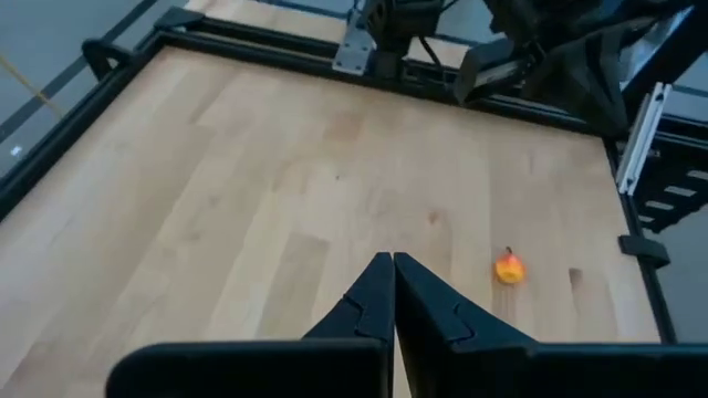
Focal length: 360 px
the small orange toy fruit at 510,270 aperture needed = 32 mm
the small orange toy fruit at 510,270 range from camera = 391 mm
